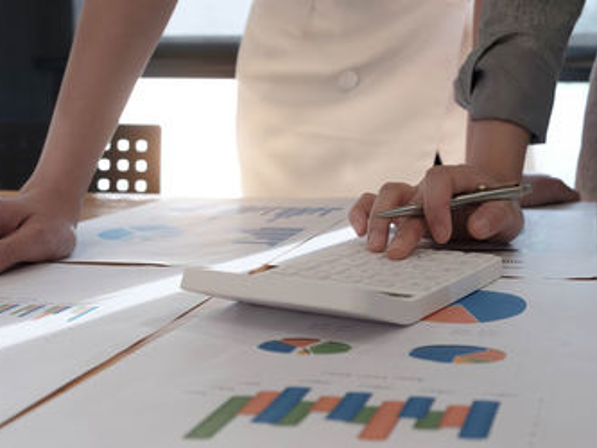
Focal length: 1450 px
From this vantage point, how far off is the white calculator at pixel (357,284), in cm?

85.6

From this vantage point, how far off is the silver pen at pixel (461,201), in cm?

102.2

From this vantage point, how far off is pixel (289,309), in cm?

84.4

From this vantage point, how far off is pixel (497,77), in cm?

114.9

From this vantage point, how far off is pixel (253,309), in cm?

86.0

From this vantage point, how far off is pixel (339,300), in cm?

80.7

